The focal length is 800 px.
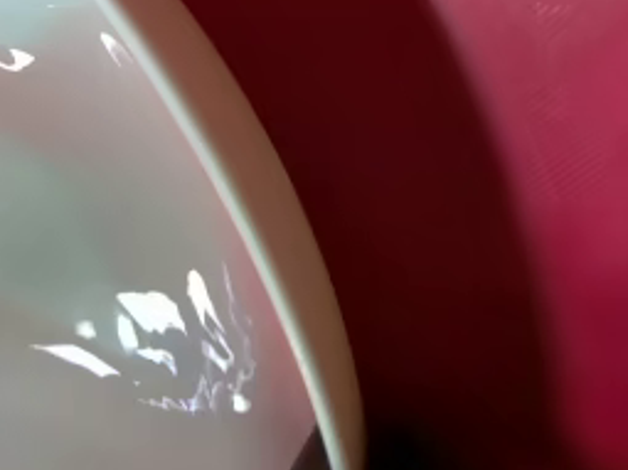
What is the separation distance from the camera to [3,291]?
0.12 metres

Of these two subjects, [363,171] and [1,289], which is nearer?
[363,171]

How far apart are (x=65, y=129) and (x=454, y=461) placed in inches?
2.39

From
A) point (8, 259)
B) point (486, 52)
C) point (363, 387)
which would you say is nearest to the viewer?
point (486, 52)

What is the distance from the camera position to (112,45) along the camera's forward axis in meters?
0.09

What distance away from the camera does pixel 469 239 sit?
7.6 cm

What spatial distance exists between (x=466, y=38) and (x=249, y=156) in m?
0.03

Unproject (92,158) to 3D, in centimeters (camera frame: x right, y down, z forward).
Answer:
(-2.7, -1.0, 10.0)

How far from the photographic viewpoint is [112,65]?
3.59 inches

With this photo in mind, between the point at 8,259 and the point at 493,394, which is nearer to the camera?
the point at 493,394

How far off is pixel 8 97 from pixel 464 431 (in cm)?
6.9

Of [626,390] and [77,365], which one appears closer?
[626,390]

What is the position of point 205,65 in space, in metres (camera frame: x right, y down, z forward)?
(-0.012, -0.018, 0.086)

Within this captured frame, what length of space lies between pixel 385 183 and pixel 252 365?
0.100ft

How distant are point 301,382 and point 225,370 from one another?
0.01 m

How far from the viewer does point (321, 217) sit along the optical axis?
87 mm

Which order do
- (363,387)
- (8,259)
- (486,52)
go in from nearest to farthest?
(486,52), (363,387), (8,259)

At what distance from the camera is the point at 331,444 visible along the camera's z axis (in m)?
0.08

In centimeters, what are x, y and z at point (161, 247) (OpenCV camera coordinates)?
(-1.8, 0.1, 9.9)

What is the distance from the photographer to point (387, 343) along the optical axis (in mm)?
87

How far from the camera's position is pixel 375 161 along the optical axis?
0.261 feet

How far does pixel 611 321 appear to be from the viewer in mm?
70
